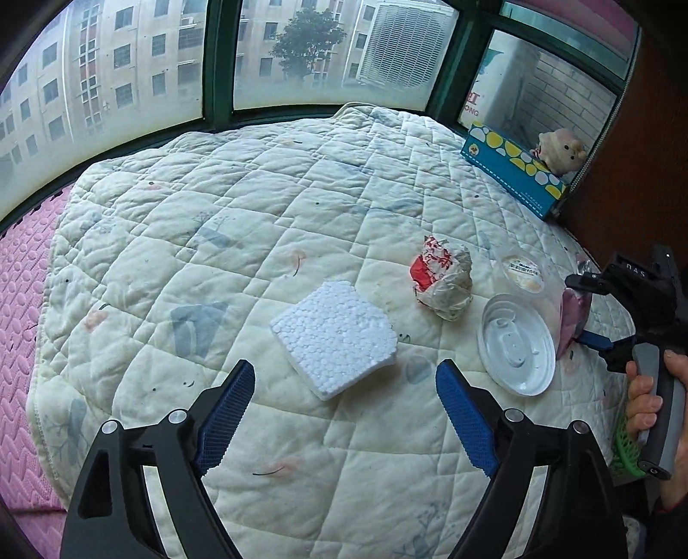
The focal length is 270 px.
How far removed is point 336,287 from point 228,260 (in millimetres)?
97

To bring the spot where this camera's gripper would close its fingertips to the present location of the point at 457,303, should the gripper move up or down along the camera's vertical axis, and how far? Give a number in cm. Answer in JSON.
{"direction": "up", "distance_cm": 2.7}

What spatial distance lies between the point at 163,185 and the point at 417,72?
66.9cm

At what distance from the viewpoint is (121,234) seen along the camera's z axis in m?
0.191

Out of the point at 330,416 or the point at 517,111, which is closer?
the point at 330,416

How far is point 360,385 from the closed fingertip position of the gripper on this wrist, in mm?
42

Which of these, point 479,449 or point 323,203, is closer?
point 479,449

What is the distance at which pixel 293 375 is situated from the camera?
158 mm

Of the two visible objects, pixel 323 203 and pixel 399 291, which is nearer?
pixel 399 291

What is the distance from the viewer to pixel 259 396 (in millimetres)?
146

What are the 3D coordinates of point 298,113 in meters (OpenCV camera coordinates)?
(-0.088, -0.355, 0.432)

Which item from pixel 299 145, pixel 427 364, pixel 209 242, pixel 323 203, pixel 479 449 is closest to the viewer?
pixel 479 449

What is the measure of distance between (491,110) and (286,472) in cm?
110.6

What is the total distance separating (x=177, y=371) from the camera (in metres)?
0.140

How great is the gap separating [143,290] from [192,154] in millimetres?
239

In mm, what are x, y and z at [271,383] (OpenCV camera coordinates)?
(-44, 56, 152)

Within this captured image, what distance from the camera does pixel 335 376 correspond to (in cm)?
13.7

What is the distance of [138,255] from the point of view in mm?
183

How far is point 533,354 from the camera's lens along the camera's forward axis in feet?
0.657

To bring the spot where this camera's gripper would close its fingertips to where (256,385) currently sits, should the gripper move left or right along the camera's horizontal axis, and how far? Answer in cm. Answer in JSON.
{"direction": "left", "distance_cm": 5.3}

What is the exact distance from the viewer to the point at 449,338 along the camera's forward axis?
197mm

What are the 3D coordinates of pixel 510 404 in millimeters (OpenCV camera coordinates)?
(135, 90, 168)

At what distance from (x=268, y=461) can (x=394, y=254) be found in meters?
0.197

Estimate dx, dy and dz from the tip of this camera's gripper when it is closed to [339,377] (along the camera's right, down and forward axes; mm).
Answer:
(-2, 11, 6)

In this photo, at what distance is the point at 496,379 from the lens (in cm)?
17.6

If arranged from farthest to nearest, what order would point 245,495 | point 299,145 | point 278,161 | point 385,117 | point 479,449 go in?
point 385,117 > point 299,145 > point 278,161 > point 245,495 > point 479,449

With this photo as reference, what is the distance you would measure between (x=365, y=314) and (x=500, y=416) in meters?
0.106
